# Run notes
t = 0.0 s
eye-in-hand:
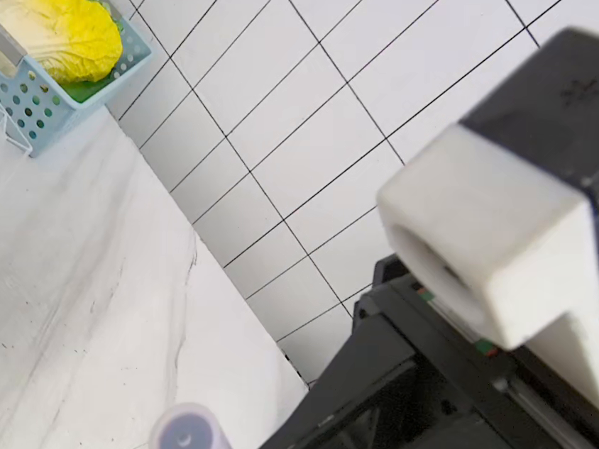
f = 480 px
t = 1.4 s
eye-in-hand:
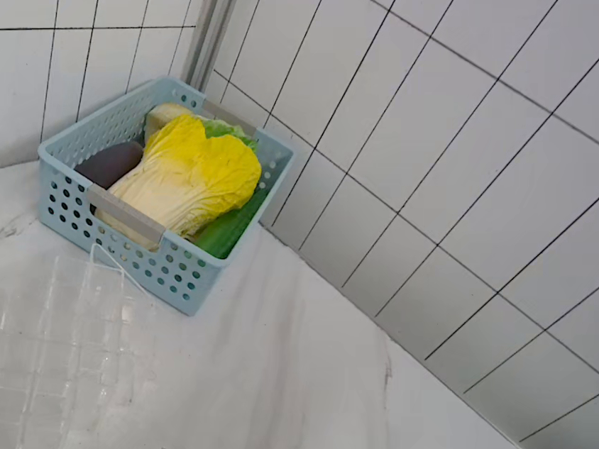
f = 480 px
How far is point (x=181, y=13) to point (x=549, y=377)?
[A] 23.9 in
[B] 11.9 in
A
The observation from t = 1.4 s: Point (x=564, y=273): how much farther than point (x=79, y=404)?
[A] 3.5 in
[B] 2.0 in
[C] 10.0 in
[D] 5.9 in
C
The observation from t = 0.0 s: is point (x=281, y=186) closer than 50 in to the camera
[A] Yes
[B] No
A
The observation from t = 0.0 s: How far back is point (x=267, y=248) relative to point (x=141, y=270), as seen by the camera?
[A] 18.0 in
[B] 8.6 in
B
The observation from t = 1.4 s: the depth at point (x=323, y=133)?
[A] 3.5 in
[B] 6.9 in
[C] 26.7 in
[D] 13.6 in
C
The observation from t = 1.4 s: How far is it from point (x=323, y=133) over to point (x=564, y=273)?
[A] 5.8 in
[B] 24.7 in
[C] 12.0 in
C
